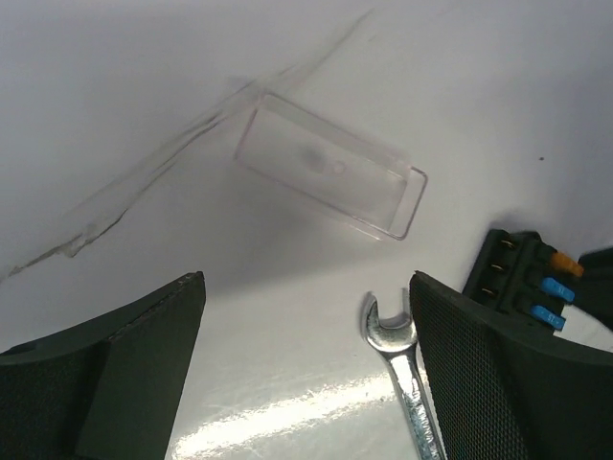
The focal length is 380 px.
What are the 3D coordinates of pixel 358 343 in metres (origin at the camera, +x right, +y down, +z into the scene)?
(0.029, 0.061, 0.206)

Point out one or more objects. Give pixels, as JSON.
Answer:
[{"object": "clear cover", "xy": [330, 166]}]

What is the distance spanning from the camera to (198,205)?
184mm

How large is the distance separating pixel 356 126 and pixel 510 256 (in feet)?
0.369

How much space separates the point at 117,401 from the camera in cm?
8.0

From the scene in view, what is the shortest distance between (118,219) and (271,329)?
9.2 centimetres

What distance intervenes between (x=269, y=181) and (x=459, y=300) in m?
0.113

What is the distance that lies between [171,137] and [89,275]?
0.246ft

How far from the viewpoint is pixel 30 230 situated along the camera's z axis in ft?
0.544

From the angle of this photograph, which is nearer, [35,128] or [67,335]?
[67,335]

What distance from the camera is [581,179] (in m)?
0.246

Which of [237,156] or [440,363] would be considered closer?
[440,363]

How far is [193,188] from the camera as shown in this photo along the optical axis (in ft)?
0.601

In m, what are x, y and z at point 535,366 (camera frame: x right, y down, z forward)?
(0.044, 0.026, 0.070)

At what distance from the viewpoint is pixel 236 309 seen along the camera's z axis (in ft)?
0.621

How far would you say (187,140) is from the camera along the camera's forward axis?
182mm

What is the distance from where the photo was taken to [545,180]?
0.781 feet

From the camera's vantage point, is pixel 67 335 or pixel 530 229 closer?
pixel 67 335
